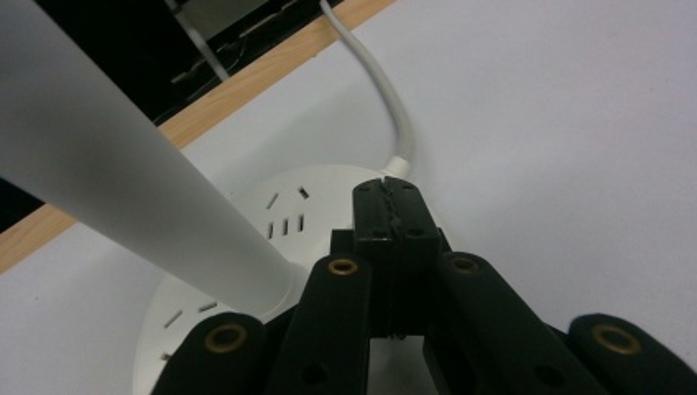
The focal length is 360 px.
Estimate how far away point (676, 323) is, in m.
0.103
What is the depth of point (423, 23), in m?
0.242
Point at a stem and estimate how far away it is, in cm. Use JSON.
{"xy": [106, 173], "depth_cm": 6.1}
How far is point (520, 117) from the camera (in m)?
0.166
